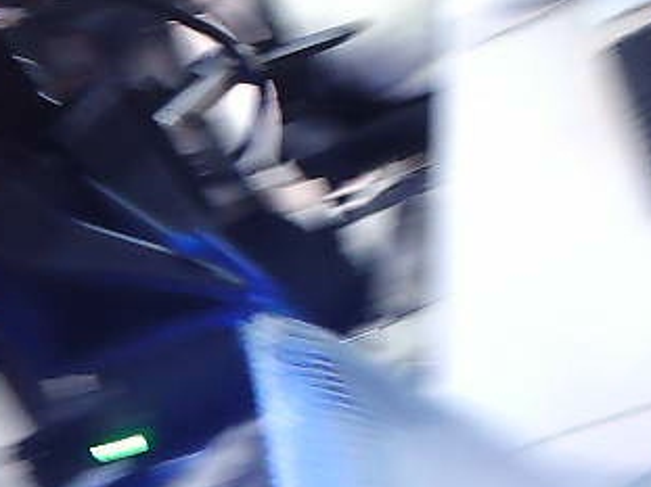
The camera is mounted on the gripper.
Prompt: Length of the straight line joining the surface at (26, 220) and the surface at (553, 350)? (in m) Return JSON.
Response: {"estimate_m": 0.464}

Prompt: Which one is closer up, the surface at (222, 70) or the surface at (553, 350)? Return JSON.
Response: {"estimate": "surface at (222, 70)"}

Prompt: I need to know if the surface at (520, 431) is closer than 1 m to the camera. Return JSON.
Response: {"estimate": true}

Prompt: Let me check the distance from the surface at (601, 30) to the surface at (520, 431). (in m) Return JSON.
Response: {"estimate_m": 0.692}

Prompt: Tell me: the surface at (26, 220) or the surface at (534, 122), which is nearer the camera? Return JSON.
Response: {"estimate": "surface at (26, 220)"}

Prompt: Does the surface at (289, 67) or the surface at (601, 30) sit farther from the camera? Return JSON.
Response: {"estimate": "surface at (289, 67)"}

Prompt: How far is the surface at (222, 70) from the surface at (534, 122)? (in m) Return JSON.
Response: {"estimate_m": 0.720}

